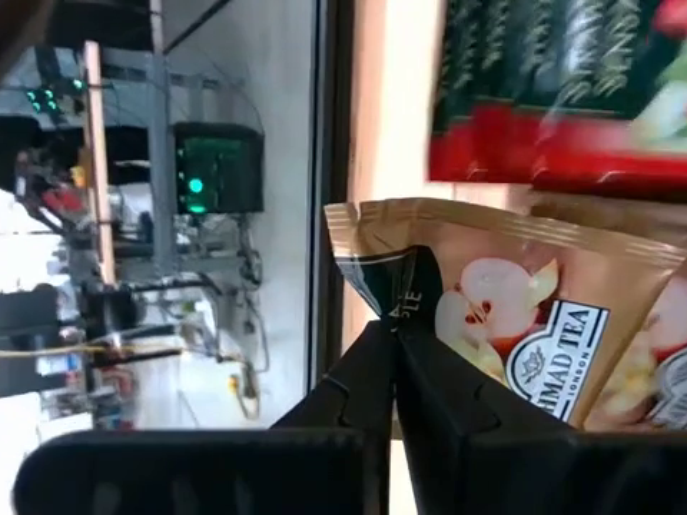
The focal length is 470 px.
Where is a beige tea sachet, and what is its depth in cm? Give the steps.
Position in the image: (538, 336)
Opposite edges: (391, 200), (631, 339)
Apparent size = √((631 - 391)² + (339 - 200)²) = 277 px
Physical size ≈ 5.8 cm
Depth = focal length · physical size / apparent size = 470 · 5.8 / 277 = 9.8 cm
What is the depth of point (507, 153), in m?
0.105
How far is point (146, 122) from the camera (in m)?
2.197
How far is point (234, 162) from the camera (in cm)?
211.6
